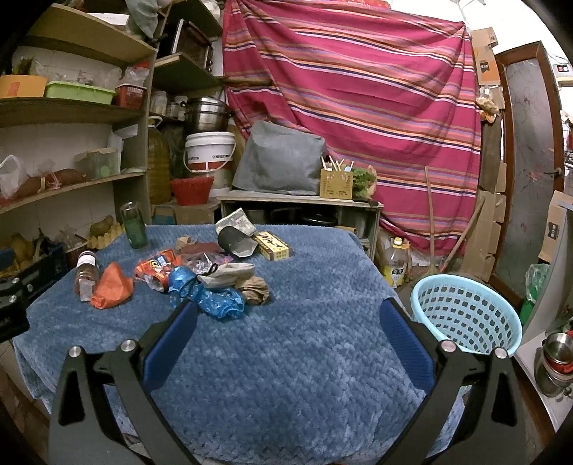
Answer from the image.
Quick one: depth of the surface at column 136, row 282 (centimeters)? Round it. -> 35 cm
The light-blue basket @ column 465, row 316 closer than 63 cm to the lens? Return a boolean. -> true
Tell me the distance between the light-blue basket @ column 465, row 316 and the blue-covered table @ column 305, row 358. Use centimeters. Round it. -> 41 cm
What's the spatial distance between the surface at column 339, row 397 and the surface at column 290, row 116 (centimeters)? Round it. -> 136 cm
